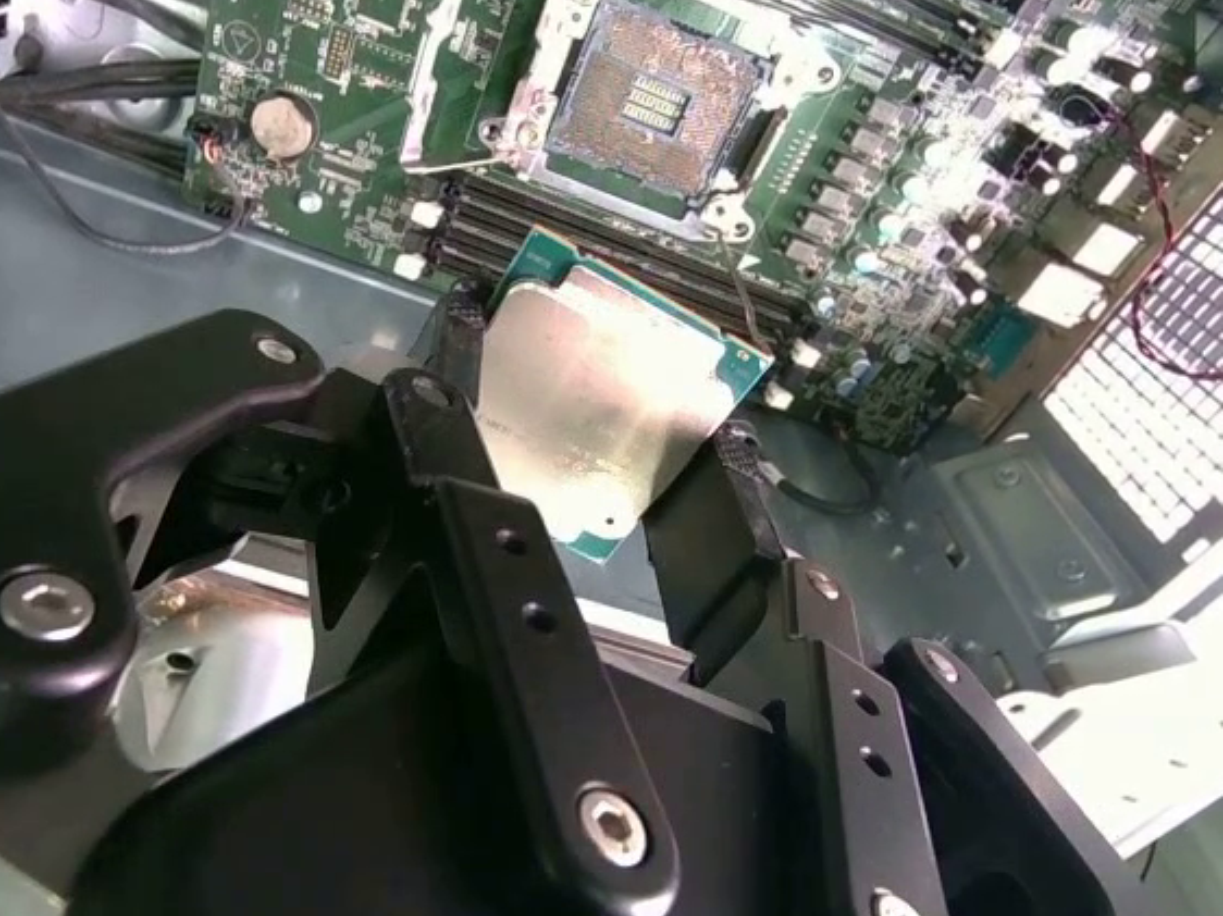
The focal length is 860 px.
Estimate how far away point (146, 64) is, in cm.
29.0
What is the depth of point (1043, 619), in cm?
24.1
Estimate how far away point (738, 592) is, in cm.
12.6
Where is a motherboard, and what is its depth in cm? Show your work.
Position in the image: (886, 151)
Opposite edges: (190, 192), (1167, 192)
Size in pixels = 1167 − 190 = 977 px
Physical size ≈ 32.8 cm
Distance = focal length × physical size / size in pixels = 860 × 32.8 / 977 = 28.9 cm
